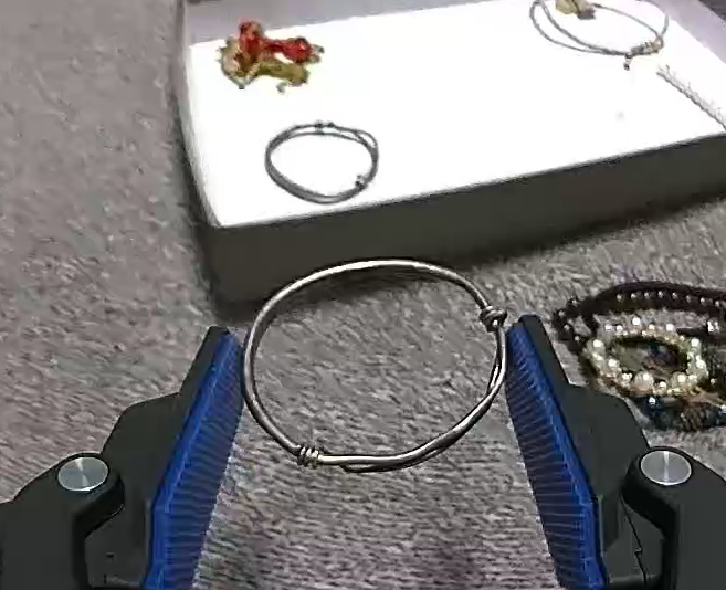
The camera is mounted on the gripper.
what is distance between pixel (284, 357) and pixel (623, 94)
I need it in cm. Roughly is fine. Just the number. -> 22
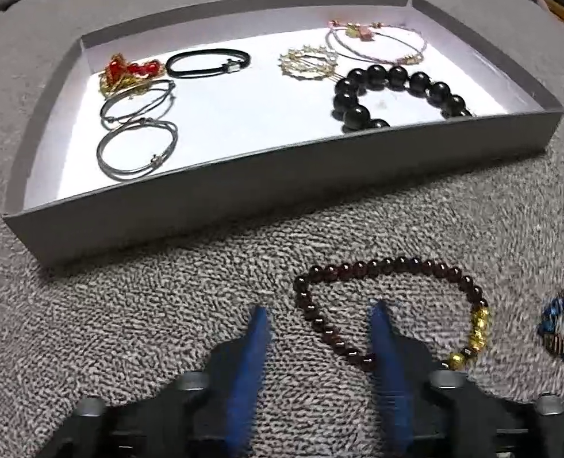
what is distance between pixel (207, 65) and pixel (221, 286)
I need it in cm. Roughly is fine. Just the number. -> 17
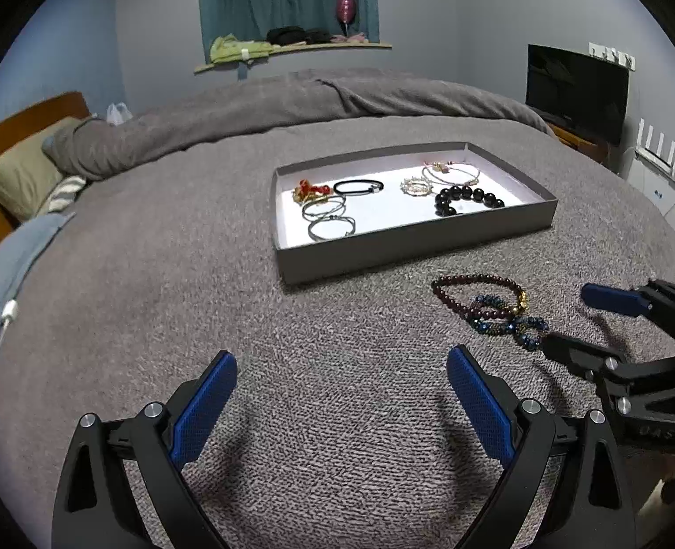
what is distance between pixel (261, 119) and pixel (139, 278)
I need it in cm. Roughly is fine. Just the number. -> 58
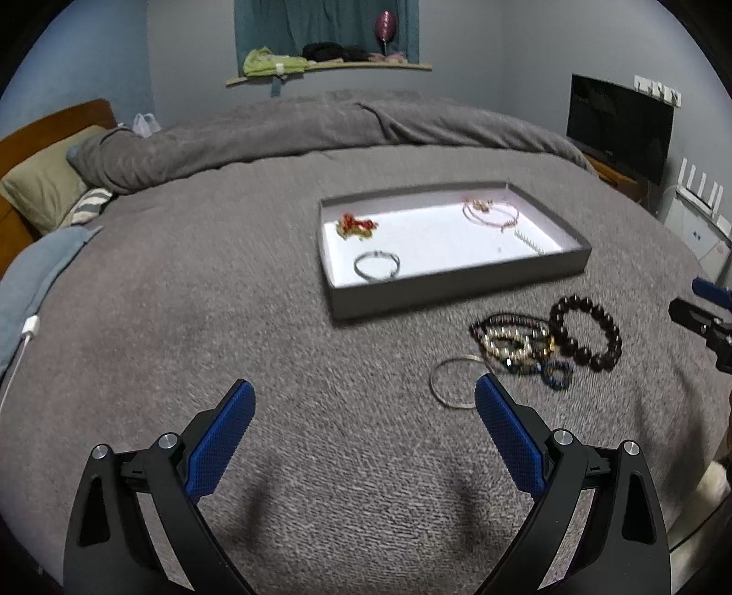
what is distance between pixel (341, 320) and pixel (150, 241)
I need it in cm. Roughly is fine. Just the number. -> 40
